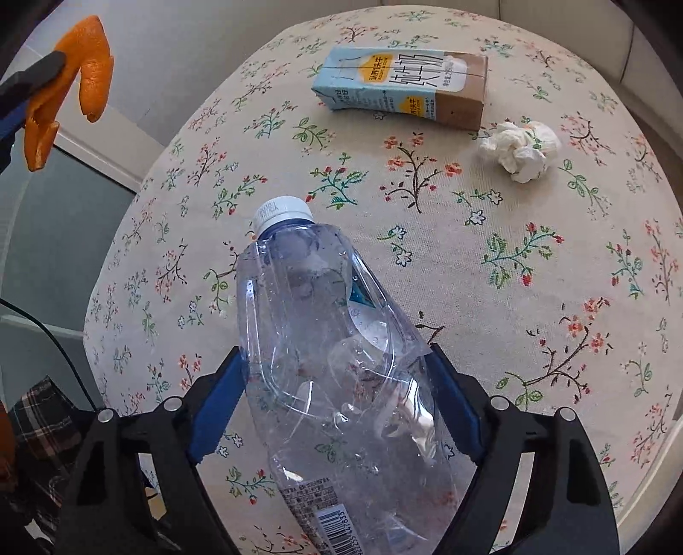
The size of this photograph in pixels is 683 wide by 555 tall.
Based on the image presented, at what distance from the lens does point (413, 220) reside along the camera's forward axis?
0.137 metres

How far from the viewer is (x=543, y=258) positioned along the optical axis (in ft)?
0.351

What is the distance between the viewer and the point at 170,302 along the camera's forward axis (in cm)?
19.1

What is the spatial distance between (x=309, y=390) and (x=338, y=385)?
11mm

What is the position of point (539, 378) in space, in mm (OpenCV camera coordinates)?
(101, 48, 95)

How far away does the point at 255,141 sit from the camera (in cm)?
20.1

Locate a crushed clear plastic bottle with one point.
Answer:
(325, 342)

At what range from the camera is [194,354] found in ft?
0.557

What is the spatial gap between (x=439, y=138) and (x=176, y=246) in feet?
0.750

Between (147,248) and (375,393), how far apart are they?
0.875 ft

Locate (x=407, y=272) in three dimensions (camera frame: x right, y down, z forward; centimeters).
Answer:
(3.6, -0.5, 13.2)

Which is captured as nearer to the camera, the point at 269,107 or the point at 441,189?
the point at 441,189

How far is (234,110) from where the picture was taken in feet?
0.759

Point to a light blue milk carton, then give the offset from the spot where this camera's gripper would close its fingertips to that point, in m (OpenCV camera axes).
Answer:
[401,86], offset (0.039, -0.158, -0.004)

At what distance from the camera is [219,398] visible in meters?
0.080

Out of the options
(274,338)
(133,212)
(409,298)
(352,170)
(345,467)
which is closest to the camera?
(345,467)

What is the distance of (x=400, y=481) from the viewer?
80 mm

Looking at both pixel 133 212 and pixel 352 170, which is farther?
pixel 133 212

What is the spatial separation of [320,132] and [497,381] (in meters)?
0.199

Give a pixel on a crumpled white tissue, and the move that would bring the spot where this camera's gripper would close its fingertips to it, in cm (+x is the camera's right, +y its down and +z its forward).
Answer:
(523, 147), offset (9.7, -10.7, -3.1)
